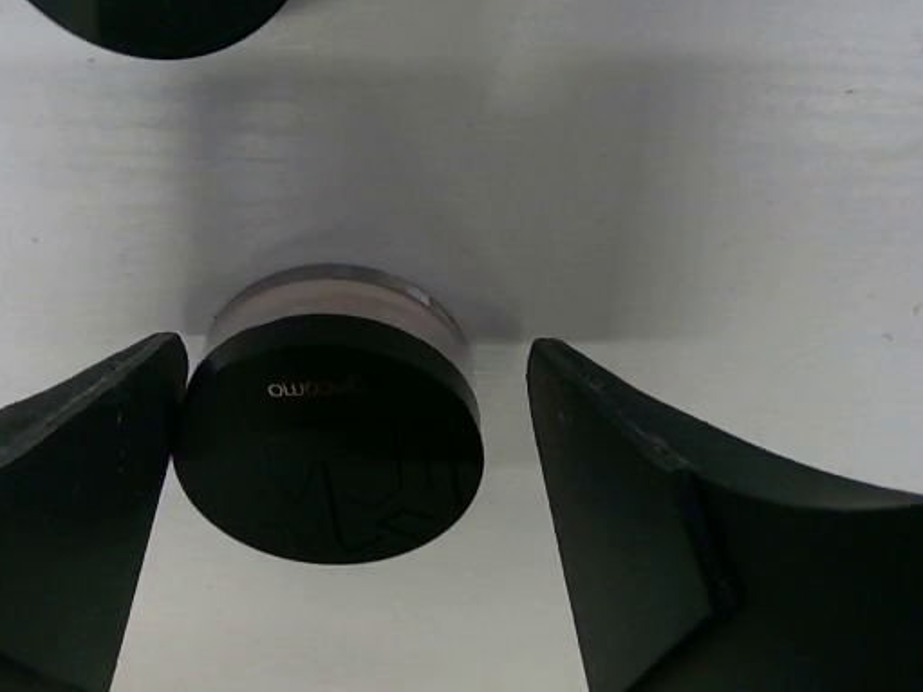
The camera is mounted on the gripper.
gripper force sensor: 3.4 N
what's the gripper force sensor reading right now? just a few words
3.4 N
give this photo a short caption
black-lidded jar between gripper fingers
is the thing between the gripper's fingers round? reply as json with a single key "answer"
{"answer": "yes"}
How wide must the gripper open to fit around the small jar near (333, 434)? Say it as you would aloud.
six centimetres
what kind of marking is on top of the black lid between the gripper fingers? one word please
text
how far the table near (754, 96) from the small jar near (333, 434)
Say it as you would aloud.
ten centimetres
